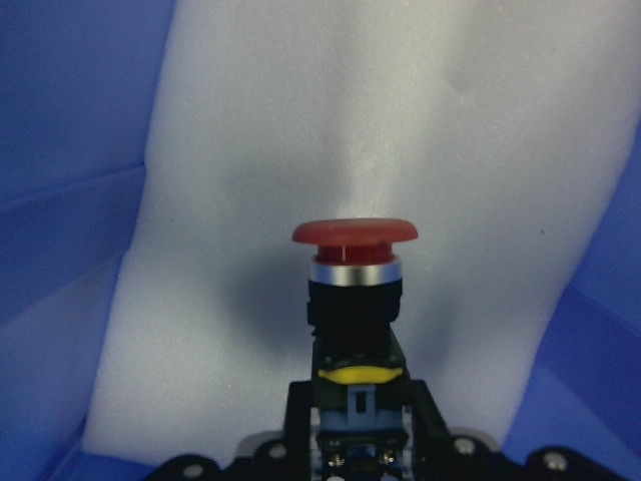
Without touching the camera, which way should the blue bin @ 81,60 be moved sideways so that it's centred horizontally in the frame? Right
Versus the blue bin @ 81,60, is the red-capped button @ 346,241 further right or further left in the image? Right
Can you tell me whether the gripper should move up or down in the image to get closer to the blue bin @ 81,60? Up
